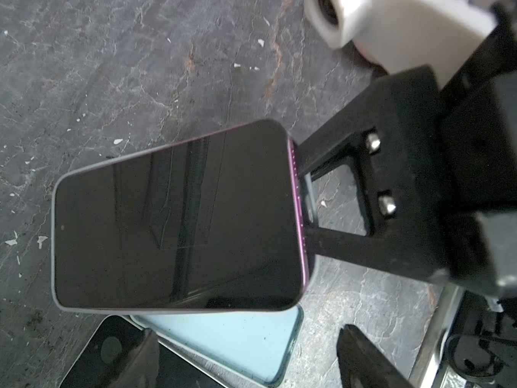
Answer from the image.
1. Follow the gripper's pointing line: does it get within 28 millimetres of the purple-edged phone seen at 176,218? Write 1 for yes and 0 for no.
0
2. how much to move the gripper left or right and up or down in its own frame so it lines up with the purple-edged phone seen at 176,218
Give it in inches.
left by 1.3 inches; up by 1.0 inches
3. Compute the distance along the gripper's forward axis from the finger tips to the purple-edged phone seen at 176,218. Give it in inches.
1.8 inches
